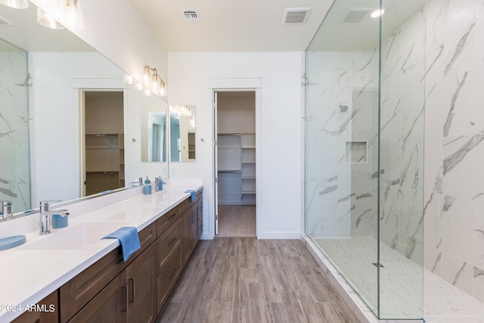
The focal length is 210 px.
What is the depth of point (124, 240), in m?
1.098
